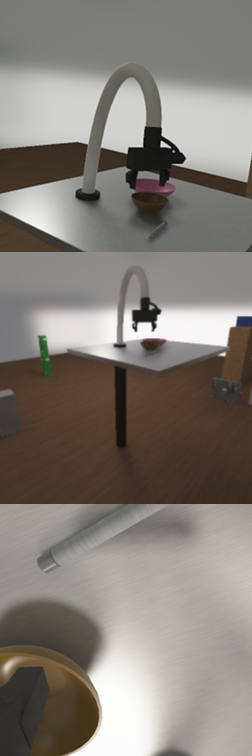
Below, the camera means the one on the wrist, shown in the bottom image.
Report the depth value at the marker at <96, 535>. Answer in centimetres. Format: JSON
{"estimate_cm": 19.9}
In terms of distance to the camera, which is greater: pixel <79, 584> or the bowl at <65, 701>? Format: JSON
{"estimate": "bowl at <65, 701>"}
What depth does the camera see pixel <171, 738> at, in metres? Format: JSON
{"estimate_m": 0.334}
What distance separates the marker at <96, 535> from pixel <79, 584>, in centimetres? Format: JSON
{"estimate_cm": 4.7}
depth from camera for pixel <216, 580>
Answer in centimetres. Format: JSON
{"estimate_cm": 23.0}
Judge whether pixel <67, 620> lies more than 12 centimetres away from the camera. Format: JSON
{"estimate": true}
